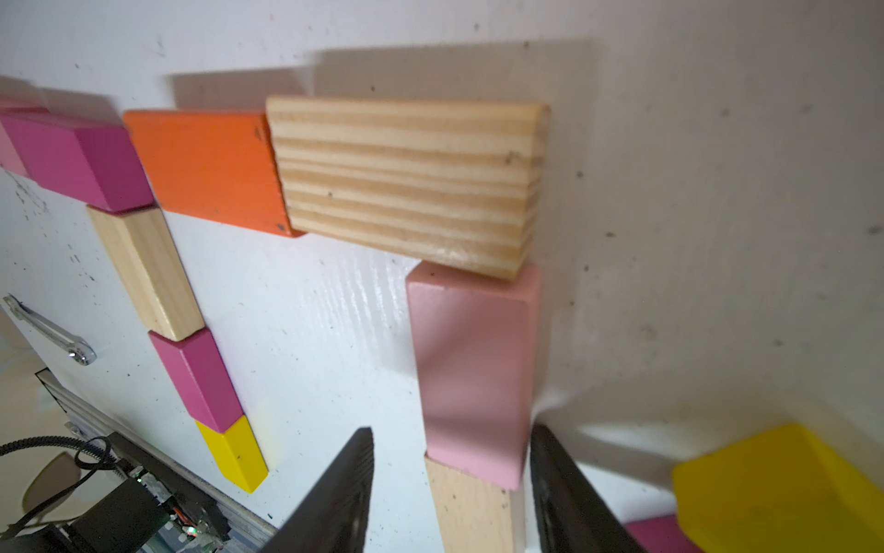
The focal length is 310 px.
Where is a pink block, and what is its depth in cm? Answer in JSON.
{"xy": [474, 314], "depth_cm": 6.6}
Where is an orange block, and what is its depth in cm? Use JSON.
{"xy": [204, 152], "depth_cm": 8.1}
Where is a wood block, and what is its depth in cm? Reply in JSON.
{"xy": [415, 179], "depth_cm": 6.0}
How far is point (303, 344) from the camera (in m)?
0.12
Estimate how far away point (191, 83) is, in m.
0.09
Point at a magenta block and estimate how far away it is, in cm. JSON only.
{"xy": [87, 148], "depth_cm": 10.7}
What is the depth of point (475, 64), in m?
0.06
